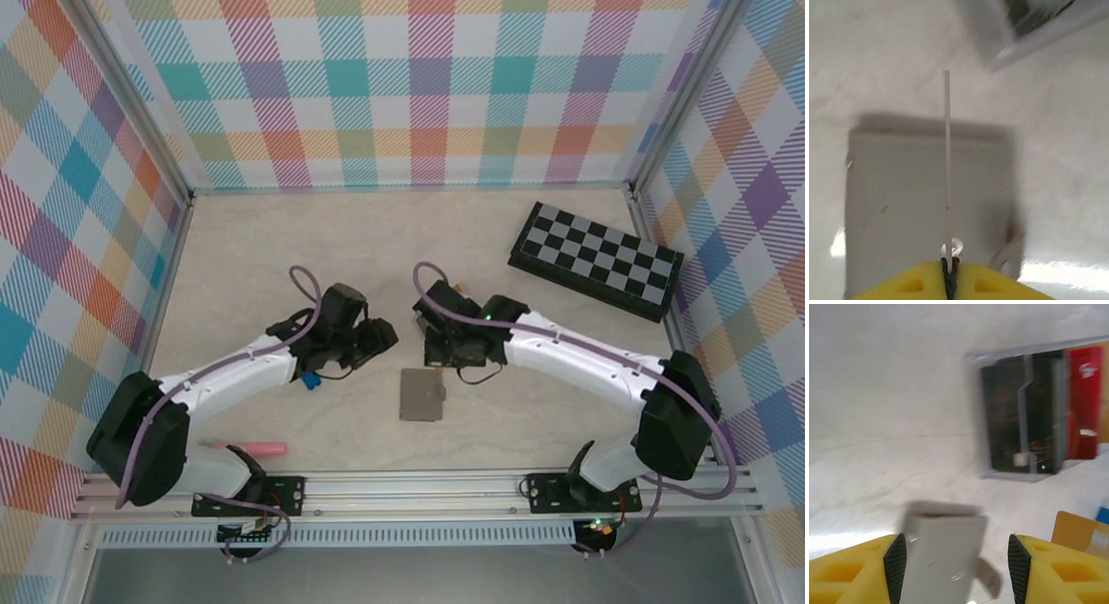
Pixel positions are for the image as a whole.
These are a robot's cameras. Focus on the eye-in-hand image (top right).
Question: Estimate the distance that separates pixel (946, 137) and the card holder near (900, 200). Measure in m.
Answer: 0.038m.

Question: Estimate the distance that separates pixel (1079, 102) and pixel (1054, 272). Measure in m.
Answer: 0.083m.

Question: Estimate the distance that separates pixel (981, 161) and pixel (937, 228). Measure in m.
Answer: 0.040m.

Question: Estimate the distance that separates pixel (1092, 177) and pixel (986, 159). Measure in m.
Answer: 0.050m.

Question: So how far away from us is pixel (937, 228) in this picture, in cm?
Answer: 21.5cm.

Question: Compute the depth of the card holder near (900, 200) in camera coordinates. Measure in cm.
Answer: 21.5cm.

